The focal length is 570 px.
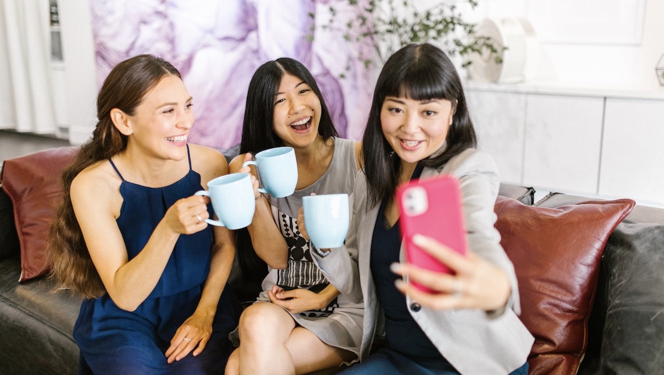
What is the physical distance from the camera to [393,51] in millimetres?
3645

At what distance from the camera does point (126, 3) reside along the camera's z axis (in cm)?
296

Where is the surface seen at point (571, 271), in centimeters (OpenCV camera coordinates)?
(58, 20, 139)

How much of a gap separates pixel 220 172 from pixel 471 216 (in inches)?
36.3

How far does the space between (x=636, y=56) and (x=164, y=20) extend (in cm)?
271

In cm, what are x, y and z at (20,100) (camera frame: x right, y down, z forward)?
(-169, -47, 311)

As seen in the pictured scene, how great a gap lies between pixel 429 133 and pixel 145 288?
81 cm

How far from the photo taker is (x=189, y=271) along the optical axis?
5.41 feet

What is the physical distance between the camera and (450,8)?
3.32 meters

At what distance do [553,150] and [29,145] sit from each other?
303cm

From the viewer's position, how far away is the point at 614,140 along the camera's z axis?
315 centimetres

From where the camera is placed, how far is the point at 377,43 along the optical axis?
3.77 metres

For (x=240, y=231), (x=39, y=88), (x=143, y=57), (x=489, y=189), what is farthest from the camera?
(x=39, y=88)

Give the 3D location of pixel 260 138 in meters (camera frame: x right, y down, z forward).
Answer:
(-0.21, -0.14, 1.69)

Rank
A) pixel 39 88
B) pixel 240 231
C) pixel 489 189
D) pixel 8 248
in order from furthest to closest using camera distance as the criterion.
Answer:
pixel 39 88
pixel 8 248
pixel 240 231
pixel 489 189

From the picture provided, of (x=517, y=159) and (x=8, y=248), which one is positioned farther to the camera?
(x=517, y=159)

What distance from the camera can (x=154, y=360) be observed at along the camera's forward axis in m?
1.52

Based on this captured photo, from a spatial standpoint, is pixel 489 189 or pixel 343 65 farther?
pixel 343 65

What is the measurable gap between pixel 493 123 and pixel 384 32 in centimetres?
88

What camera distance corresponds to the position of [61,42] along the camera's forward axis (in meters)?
3.48

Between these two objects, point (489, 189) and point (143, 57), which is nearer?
point (489, 189)

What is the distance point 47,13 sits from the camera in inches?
127

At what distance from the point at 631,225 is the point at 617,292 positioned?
196mm
